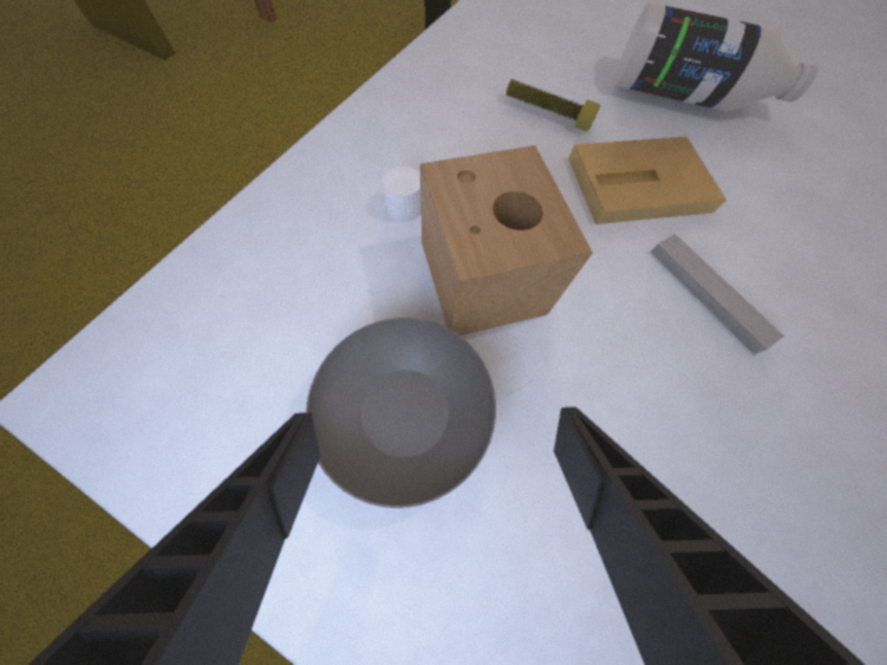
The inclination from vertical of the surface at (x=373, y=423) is 90°.
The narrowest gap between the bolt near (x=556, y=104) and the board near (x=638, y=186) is 0.03 metres.
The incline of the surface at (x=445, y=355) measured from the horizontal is 46°.
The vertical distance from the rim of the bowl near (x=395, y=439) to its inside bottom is 0.03 metres.
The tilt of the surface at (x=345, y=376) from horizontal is 46°.
